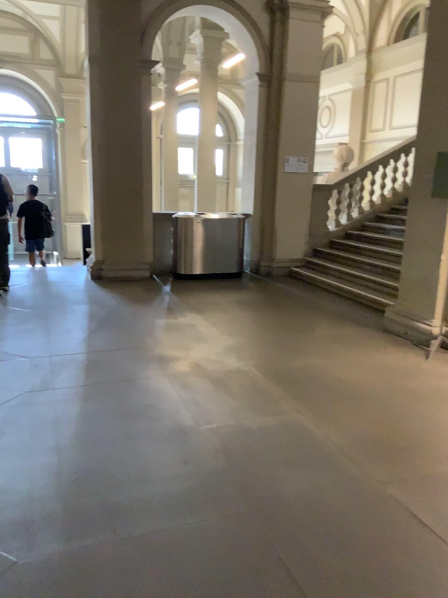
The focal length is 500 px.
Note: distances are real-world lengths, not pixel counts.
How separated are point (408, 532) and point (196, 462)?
110cm

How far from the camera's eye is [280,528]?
221 centimetres

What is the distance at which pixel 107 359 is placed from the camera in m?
4.20

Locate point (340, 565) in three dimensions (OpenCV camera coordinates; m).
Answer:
(0.48, 1.10, 2.01)

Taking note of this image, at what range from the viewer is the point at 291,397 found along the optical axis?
3.57m

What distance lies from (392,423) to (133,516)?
181 centimetres

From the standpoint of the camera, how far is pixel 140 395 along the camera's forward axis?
11.6 ft

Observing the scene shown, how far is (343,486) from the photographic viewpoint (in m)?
2.54

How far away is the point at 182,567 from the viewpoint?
1.96 metres

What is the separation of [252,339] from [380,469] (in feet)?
7.54

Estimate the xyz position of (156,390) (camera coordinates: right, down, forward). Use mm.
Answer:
(-490, 716, 3635)

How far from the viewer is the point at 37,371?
389cm

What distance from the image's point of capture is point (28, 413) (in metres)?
3.19

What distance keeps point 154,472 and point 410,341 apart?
319 centimetres

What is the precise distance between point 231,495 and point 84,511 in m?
0.70

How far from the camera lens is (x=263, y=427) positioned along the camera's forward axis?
312 cm

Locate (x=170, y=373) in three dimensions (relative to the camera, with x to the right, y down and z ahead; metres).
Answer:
(-0.42, 0.65, 3.95)
